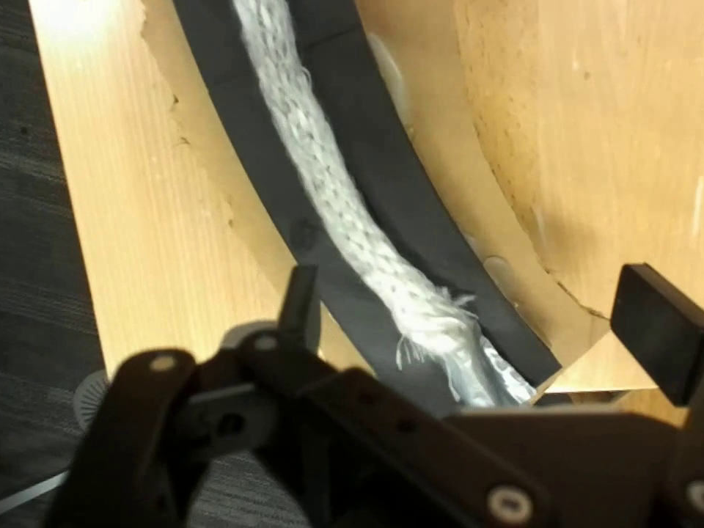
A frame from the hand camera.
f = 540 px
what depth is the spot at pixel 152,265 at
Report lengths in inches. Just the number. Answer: 12.1
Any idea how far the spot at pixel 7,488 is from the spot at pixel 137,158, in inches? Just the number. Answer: 59.9
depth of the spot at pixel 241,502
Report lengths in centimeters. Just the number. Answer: 142.6
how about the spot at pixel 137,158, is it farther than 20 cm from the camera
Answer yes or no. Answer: yes
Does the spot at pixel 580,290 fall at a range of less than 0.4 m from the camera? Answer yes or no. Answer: yes
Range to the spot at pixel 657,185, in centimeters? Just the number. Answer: 26.9
